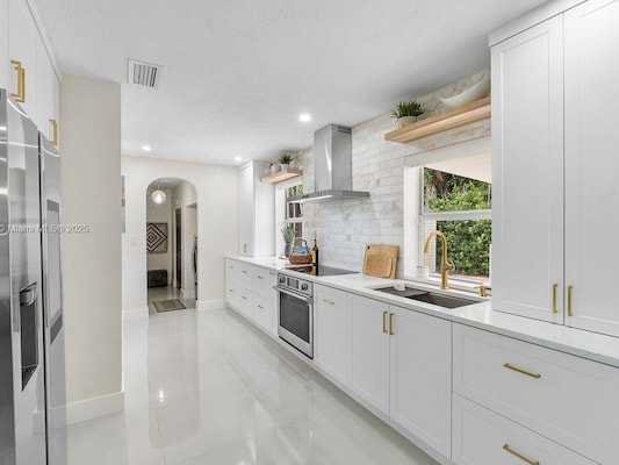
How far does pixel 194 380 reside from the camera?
299cm

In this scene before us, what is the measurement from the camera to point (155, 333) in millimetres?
4384

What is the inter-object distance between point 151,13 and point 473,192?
2364 millimetres

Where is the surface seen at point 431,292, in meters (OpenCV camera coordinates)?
(0.91, 0.44, 2.47)

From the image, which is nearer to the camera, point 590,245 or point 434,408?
point 590,245

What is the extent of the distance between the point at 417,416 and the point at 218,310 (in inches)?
163

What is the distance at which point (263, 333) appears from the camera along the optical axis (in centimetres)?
429

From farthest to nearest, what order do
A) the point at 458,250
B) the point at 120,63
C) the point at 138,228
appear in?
the point at 138,228 > the point at 458,250 > the point at 120,63

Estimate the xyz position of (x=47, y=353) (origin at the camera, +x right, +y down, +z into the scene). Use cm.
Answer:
(-88, 41, 115)

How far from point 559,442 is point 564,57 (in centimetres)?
166

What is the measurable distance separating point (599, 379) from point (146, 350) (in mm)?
3906

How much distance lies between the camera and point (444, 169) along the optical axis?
2.75 meters

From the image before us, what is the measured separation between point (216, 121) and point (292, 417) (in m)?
2.77

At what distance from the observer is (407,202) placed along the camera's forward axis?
2969mm

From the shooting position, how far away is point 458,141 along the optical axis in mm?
2500

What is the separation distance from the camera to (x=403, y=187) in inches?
117

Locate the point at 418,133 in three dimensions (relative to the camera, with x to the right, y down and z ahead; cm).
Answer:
(84, -76, 255)

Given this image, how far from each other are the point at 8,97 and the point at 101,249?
1887mm

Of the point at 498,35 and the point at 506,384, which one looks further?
the point at 498,35

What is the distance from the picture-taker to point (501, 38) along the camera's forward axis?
5.81ft

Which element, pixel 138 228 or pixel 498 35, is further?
pixel 138 228

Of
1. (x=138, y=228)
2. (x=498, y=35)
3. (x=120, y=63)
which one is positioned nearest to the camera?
(x=498, y=35)

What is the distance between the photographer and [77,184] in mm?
2437
